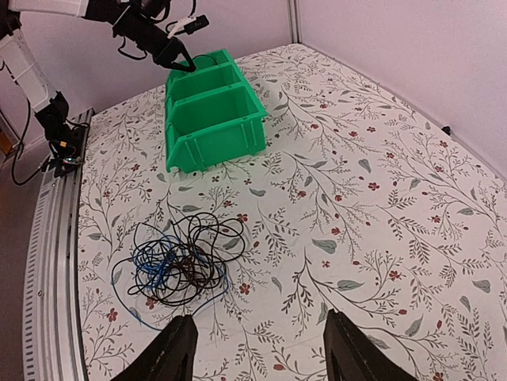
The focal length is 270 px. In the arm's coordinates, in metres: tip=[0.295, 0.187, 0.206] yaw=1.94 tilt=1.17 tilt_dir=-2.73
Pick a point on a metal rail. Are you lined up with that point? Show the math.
Metal rail: pixel (53, 356)
Spot straight below the gripper: (281, 364)
Gap right in the picture ≈ -0.316 m
Gap up in the picture ≈ -0.025 m (measured parallel to the ground, though from here the point appears above the landing spot)
Picture right, in the arm's axes = (cos(yaw), sin(yaw)) = (cos(1.94), sin(1.94)) = (-0.361, 0.933)
Picture up, in the arm's axes = (-sin(yaw), cos(yaw)) = (-0.933, -0.361)
Move = gap right × picture right + gap up × picture up = -0.316 × (-0.361, 0.933) + (-0.025) × (-0.933, -0.361) = (0.137, -0.286) m
Goal = tip + move = (0.295, 0.187) + (0.137, -0.286) = (0.432, -0.099) m
Distance to move = √(0.137² + (-0.286)²) = 0.317 m
Lined up (within 0.02 m)? 0.317 ≥ 0.02, so no
